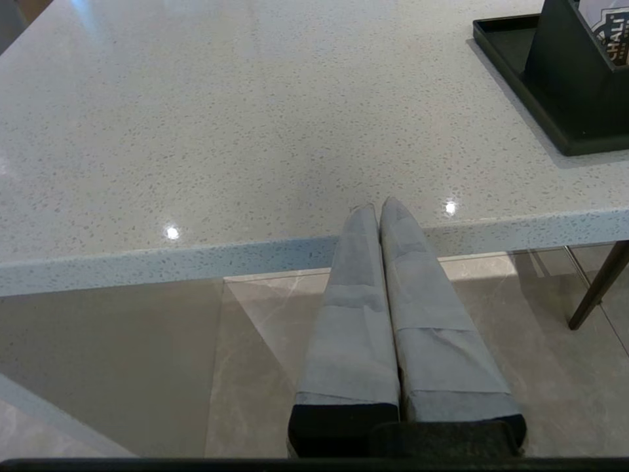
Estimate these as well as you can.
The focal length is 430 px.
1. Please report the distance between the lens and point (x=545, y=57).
Depth: 39.4 cm.
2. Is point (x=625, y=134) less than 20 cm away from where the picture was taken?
No
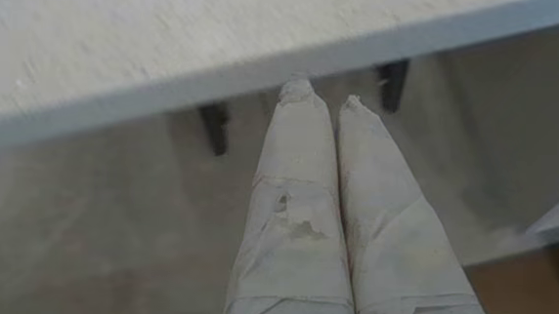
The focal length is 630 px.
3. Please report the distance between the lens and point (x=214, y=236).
Depth: 121.1 cm.
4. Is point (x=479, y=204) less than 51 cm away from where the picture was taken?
No
